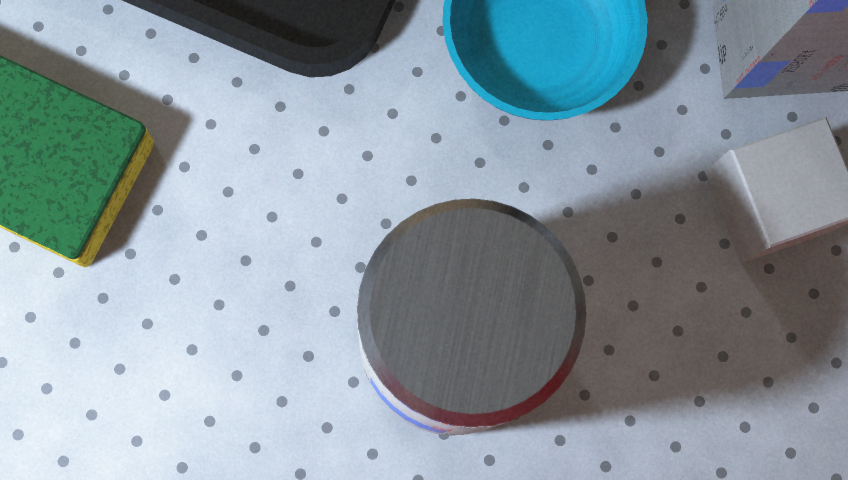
d(the block at (781, 189), pixel (565, 74)) (metres): 0.101
the can at (469, 316) ↔ pixel (66, 118) distance (metres): 0.191
pixel (383, 416) range from camera (metres): 0.522
